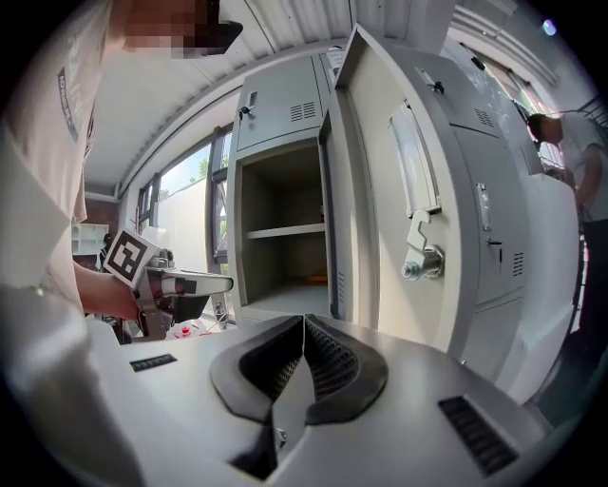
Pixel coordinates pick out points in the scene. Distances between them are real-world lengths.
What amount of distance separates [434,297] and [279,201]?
27.17 inches

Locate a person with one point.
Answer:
(571, 153)

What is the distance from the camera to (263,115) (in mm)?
342

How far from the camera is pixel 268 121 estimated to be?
0.338m

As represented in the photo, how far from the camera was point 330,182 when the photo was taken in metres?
0.296

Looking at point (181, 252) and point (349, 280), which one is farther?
point (181, 252)

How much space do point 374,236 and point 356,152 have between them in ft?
0.355

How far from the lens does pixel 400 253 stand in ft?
0.364

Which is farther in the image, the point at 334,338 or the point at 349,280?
the point at 349,280

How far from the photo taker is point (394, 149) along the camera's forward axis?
100 mm

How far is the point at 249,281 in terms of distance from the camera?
1.321ft

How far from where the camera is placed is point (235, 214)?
0.365 metres

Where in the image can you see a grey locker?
[283,237]

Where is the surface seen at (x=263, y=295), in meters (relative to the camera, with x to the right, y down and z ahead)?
(-0.138, 0.174, 0.456)

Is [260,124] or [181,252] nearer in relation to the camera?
[260,124]

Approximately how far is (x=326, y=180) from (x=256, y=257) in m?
0.314

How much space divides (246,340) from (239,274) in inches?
13.27

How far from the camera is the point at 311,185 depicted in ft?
2.086

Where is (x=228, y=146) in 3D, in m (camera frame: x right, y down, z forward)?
(-0.867, -1.097, 1.339)
